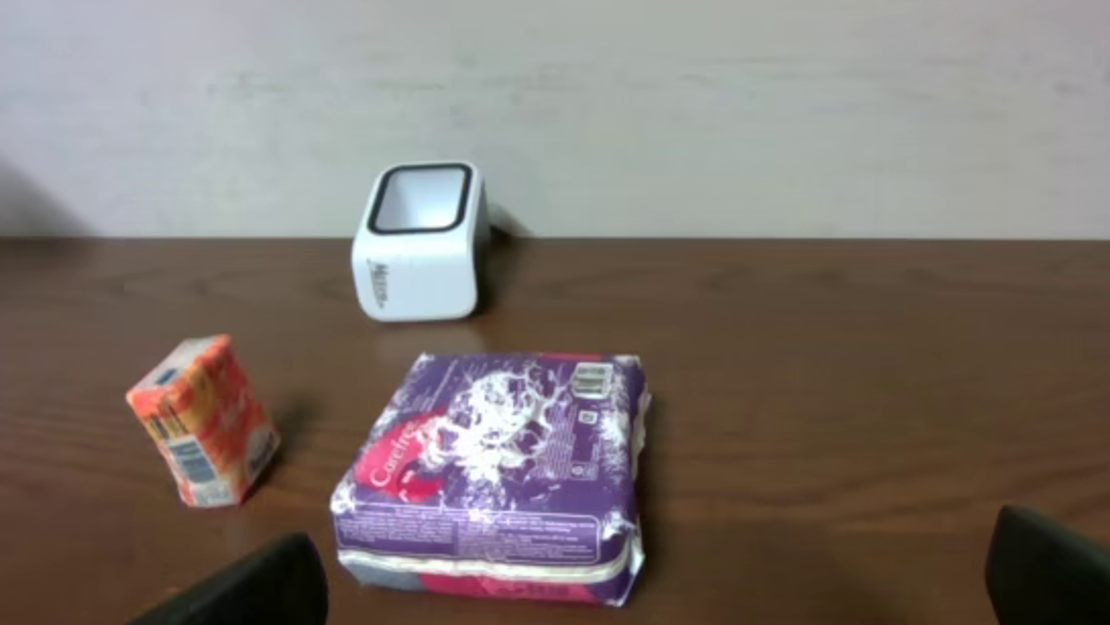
Input: Order the white scanner and the orange box by distance to the camera: which is closest?
Output: the orange box
Input: Can you estimate how long the orange box is (millimeters)? Roughly is fine.
Output: 80 millimetres
Input: distance between the orange box @ (x=204, y=416) and the white scanner @ (x=422, y=233) (millimeters)? Roughly is fine.
Output: 197 millimetres
